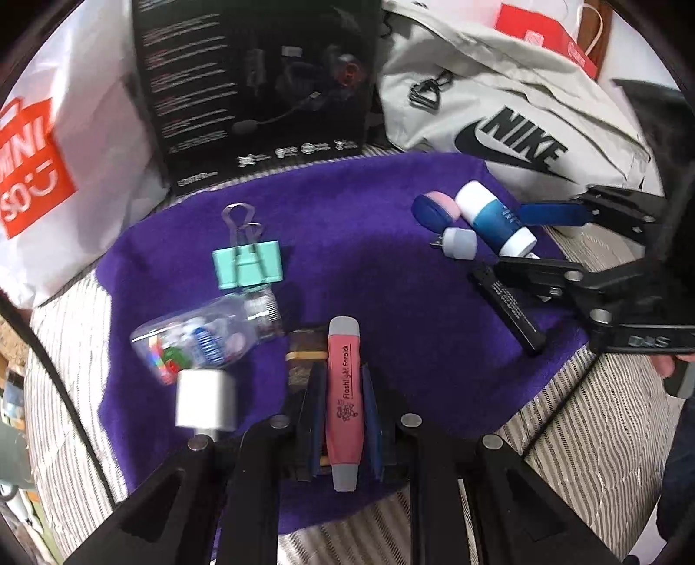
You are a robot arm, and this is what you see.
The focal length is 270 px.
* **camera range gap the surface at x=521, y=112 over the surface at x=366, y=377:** 6.4 cm
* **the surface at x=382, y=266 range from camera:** 18.5 cm
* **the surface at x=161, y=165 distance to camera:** 18.3 cm
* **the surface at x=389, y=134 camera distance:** 26.7 cm
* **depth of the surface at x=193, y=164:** 19.8 cm
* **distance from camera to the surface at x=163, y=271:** 15.7 cm
